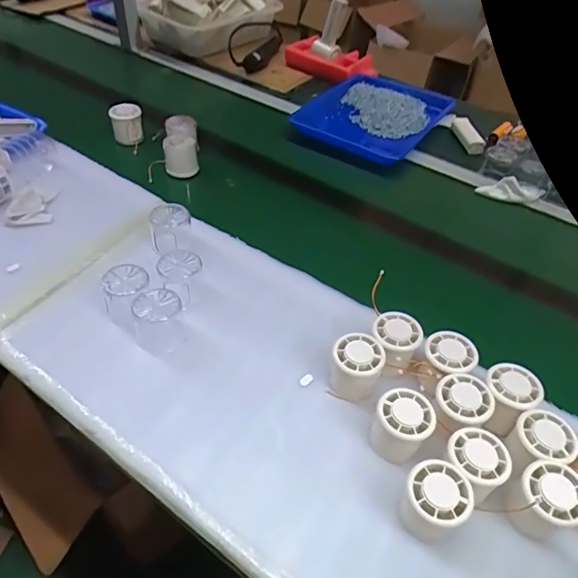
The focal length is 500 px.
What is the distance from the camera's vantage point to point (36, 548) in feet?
2.969

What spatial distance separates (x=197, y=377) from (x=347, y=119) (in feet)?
2.377

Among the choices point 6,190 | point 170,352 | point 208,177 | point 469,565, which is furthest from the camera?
point 208,177

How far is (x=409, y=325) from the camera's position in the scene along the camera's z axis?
0.571 metres

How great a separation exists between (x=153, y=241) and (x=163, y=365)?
8.25 inches

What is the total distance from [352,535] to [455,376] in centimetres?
18.9

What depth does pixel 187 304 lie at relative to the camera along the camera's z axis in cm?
62.5

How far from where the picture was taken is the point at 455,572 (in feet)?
1.447

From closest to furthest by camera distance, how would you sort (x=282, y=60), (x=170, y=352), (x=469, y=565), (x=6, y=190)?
1. (x=469, y=565)
2. (x=170, y=352)
3. (x=6, y=190)
4. (x=282, y=60)

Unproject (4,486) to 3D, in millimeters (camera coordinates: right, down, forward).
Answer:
(-546, 380, 951)

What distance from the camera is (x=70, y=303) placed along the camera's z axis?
2.125 feet

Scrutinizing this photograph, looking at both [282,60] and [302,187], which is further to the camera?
[282,60]

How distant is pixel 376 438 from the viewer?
519mm

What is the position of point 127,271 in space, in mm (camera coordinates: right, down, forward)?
(-201, -22, 616)

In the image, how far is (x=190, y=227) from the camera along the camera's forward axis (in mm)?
719

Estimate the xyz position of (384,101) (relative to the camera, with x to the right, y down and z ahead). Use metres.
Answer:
(0.216, -0.423, 1.120)

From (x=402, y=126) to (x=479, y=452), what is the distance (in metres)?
0.769

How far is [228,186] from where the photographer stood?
91.3cm

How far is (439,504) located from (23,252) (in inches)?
27.02

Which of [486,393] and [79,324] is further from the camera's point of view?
[79,324]

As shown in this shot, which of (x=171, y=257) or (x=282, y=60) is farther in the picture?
(x=282, y=60)

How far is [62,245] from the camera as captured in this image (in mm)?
788

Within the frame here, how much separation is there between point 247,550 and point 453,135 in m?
0.940
